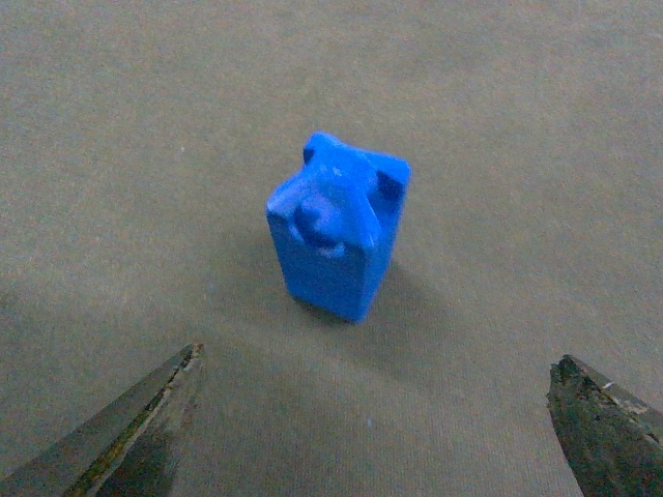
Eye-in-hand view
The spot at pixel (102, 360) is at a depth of 8.5 inches.
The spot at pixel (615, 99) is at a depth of 12.4 inches.
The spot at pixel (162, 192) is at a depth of 10.5 inches.
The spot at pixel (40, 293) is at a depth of 9.2 inches.
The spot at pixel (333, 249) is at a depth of 6.3 inches.
